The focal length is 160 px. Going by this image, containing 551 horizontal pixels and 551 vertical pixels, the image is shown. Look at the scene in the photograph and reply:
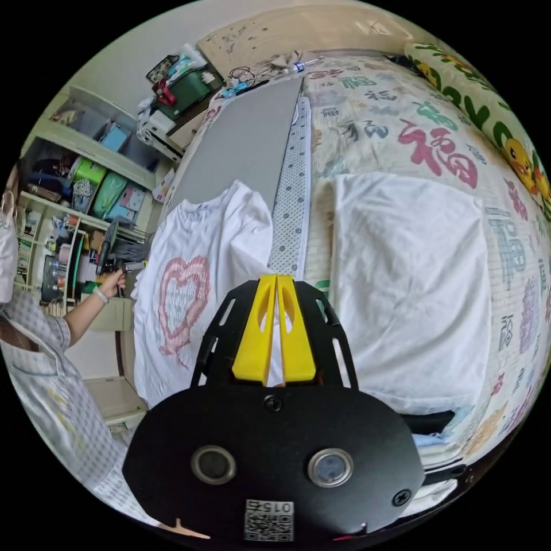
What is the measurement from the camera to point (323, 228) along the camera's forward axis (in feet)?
0.965

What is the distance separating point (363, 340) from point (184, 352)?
44.0cm

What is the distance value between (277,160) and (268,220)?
187 millimetres

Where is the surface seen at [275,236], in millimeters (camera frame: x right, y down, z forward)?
(-2, -92, 325)

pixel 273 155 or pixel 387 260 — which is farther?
pixel 273 155

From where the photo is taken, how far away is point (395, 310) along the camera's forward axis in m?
0.198

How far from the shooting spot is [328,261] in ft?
0.932

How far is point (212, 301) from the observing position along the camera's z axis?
368 millimetres

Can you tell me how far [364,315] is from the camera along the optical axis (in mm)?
226

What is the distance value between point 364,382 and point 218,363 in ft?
0.800

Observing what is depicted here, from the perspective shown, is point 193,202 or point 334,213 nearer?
point 334,213

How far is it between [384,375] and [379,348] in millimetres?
45

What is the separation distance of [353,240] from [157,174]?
2.788 metres

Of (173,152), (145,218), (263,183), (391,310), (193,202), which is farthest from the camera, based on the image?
(145,218)

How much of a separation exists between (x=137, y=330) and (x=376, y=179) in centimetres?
87.2

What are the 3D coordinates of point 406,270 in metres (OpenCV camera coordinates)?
(0.189, -0.016, 0.193)

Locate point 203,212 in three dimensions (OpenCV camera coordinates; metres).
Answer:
(-0.218, -0.207, 0.435)

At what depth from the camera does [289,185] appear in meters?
0.331

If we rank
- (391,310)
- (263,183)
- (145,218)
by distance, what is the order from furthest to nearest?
(145,218) > (263,183) > (391,310)

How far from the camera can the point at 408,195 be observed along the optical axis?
192 mm

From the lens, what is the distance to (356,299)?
237 mm

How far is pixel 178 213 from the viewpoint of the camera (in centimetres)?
49.0

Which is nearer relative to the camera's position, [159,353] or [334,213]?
[334,213]
